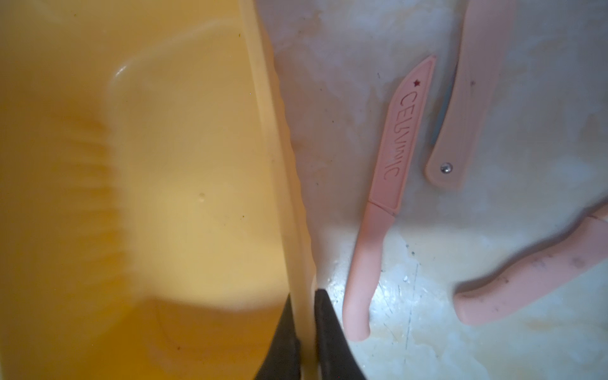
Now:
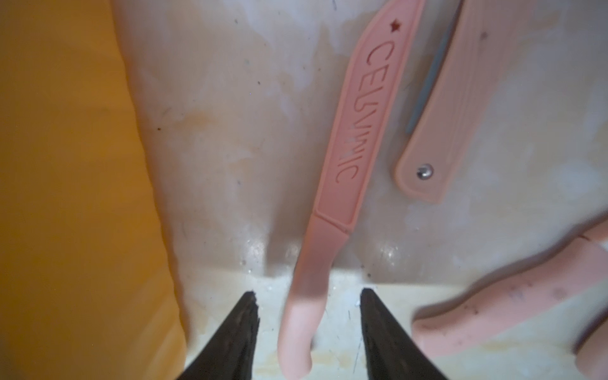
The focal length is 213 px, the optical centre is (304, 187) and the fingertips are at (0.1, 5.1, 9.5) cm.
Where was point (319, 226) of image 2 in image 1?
[373, 211]
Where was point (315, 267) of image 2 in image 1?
[371, 241]
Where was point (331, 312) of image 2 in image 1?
[384, 287]
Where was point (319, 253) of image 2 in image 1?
[373, 230]
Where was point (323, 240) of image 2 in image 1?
[376, 221]
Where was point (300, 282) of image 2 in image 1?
[360, 254]
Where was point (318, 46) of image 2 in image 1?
[369, 98]
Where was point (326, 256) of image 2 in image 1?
[378, 232]
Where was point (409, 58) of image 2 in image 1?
[427, 99]
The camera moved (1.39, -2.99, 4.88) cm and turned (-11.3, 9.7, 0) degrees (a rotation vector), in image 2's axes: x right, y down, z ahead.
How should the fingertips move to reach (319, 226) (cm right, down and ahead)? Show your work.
Match in image 1: (373, 211)
Lens distortion: small
Corrected for the turn = (373, 211) rotated by (11.3, -9.7, 0) degrees = (335, 169)
Shift in y = 169 − 226 = -57 px
Pixels from centre = 169 − 187 = -18 px
Depth = (focal length × move down − pixels from centre × move ahead) ÷ shift = (213 × (-2.99) − (-18) × 4.88) ÷ (-57) = (-636.87 − (-87.84)) ÷ (-57) = -549.03 ÷ (-57) = 9.6 cm
Right of the camera = (x − centre x) × depth ÷ focal length = (319 − 304) × 9.6 ÷ 213 = 0.7 cm
Down from the camera = (y − centre y) × depth ÷ focal length = (226 − 187) × 9.6 ÷ 213 = 1.8 cm
Offset = (right, down, depth) − fingertips = (0.7, 1.8, 9.6) − (0.1, 5.1, 9.5) = (0.6, -3.3, 0.1) cm
Between the fingers? no
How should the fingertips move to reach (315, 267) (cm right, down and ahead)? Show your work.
Match in image 1: (371, 241)
Lens distortion: small
Corrected for the turn = (371, 241) rotated by (11.3, -9.7, 0) degrees = (332, 197)
Shift in y = 197 − 267 = -70 px
Pixels from centre = 197 − 187 = 10 px
Depth = (focal length × move down − pixels from centre × move ahead) ÷ shift = (213 × (-2.99) − 10 × 4.88) ÷ (-70) = (-636.87 − 48.8) ÷ (-70) = -685.67 ÷ (-70) = 9.8 cm
Right of the camera ≈ 0.5 cm
Down from the camera ≈ 3.4 cm
Offset = (right, down, depth) − fingertips = (0.5, 3.4, 9.8) − (0.1, 5.1, 9.5) = (0.4, -1.7, 0.3) cm
Between the fingers? maybe
